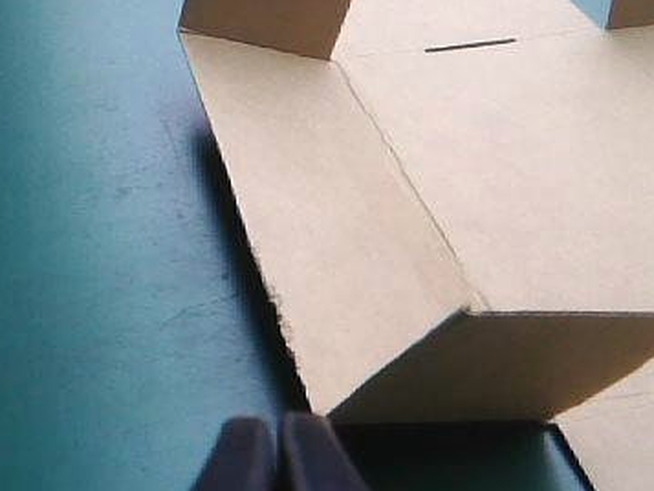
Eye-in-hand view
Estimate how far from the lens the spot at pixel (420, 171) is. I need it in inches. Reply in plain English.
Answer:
From the viewpoint of this photo, the spot at pixel (420, 171) is 17.5 inches away.
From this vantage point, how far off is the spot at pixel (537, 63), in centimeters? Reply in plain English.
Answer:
The distance from the camera to the spot at pixel (537, 63) is 53.1 centimeters.
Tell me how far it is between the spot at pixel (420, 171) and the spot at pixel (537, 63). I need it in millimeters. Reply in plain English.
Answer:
The distance separating the spot at pixel (420, 171) and the spot at pixel (537, 63) is roughly 133 millimeters.
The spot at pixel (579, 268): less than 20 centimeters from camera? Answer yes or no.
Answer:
no
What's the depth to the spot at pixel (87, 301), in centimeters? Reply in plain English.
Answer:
Relative to the camera, the spot at pixel (87, 301) sits at a depth of 36.2 centimeters.
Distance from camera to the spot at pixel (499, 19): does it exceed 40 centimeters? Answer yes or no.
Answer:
yes
